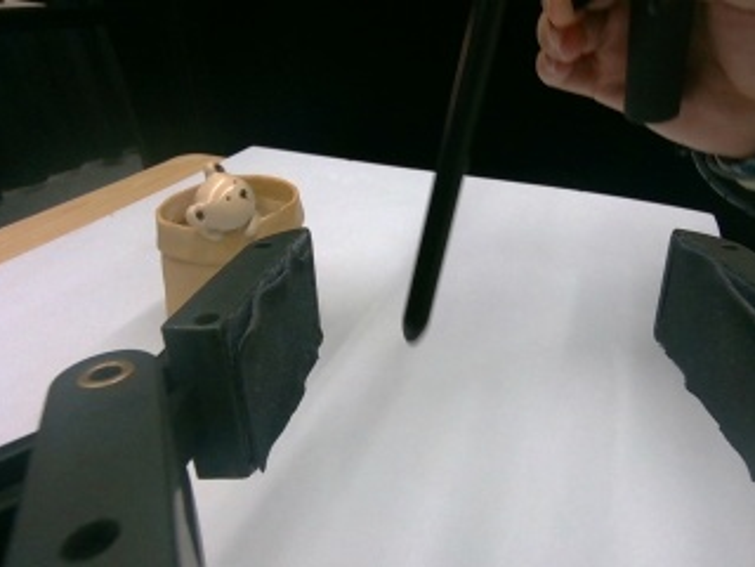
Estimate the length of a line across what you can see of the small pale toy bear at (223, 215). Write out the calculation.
Real size ≈ 3.2 cm
Endpoints: (213, 240), (239, 180)
Size in pixels = sqrt((239 - 213)^2 + (240 - 180)^2) = 65 px
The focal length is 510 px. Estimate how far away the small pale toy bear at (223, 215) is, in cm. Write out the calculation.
Distance from the camera = focal length * real size / size in pixels = 510 * 3.2 / 65 = 25.1 cm
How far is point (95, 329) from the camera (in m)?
0.307
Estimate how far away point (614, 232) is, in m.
0.443
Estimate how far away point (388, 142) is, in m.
0.993
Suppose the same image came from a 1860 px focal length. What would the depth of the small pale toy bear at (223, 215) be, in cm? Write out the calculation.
Distance from the camera = focal length * real size / size in pixels = 1860 * 3.2 / 65 = 91.6 cm
